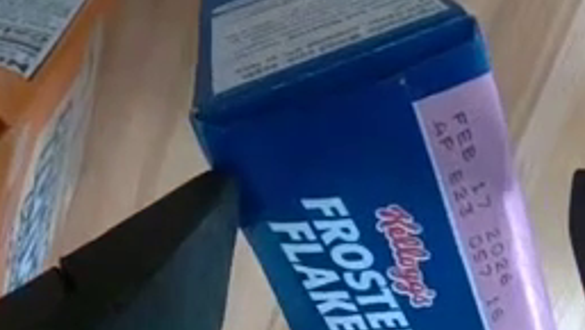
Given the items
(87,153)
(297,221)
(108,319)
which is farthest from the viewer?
(87,153)

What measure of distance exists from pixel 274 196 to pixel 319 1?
42 millimetres

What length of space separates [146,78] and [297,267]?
0.12m

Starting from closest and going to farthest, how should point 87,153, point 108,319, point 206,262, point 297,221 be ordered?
point 108,319 → point 206,262 → point 297,221 → point 87,153

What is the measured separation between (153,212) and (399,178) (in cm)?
3.8

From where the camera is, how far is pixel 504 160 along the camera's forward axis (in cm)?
11.2

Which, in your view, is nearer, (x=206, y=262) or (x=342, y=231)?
(x=206, y=262)

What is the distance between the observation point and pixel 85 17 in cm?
15.8

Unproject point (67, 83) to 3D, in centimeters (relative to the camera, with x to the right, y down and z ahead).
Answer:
(-4.3, -1.6, 14.3)

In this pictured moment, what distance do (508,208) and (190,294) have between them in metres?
0.05

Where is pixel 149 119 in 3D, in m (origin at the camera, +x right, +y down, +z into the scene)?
(-0.043, -0.014, 0.228)

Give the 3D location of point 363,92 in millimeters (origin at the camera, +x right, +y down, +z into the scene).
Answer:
(10, -11, 106)

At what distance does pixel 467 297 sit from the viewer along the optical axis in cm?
12.2

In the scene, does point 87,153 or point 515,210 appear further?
point 87,153

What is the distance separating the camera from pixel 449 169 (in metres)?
0.11

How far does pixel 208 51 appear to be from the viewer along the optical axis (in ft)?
0.44

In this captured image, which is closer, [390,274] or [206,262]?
[206,262]

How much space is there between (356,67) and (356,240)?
0.03 meters

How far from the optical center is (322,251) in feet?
0.39

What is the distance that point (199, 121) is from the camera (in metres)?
0.11

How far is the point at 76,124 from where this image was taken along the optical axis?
0.17 meters

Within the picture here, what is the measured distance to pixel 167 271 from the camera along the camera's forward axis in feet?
0.26

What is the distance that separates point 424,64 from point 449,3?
0.01 metres
